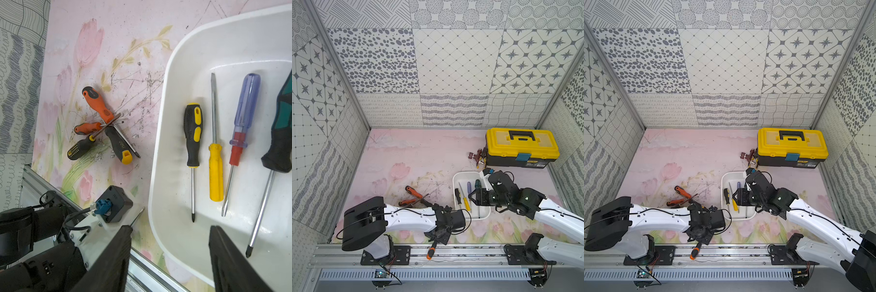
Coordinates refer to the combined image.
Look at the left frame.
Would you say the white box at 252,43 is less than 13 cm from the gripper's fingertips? no
